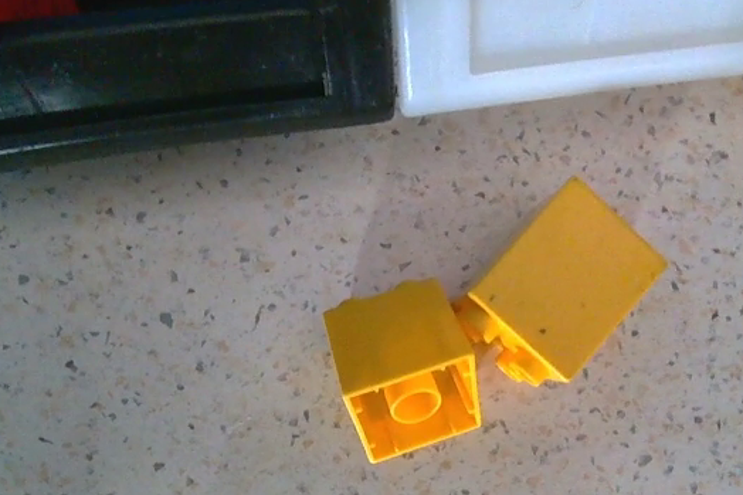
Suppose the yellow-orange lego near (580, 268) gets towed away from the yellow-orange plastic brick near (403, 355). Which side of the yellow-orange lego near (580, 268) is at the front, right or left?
right
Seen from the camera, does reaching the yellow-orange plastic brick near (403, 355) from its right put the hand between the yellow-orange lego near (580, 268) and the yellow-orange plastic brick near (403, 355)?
yes
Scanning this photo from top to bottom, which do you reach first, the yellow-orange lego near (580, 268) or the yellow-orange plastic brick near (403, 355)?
the yellow-orange lego
